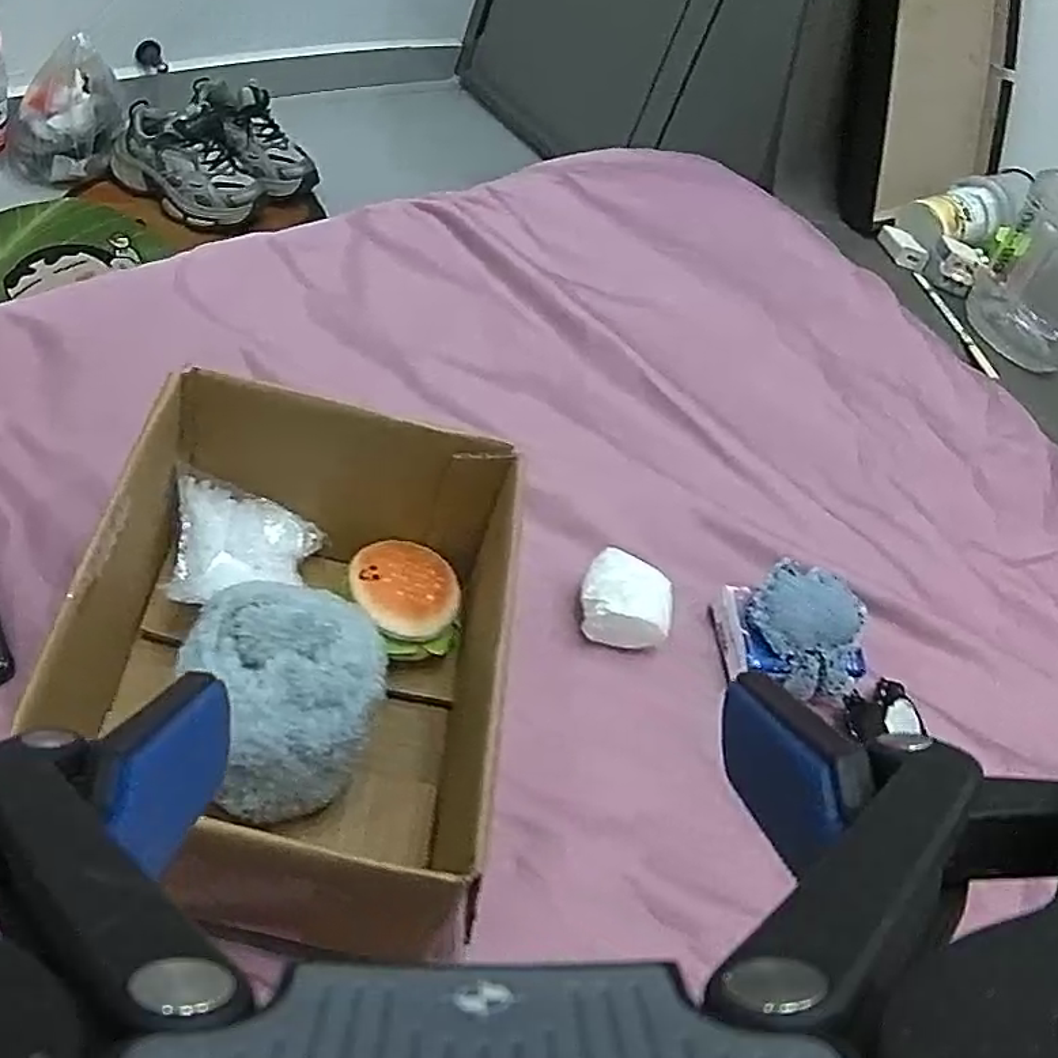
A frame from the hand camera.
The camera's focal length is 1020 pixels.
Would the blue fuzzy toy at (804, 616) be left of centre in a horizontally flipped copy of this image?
yes

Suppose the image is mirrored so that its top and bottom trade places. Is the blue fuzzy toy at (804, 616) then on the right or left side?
right

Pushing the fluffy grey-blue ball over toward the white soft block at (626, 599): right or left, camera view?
right

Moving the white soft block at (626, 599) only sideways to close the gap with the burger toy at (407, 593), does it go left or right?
left

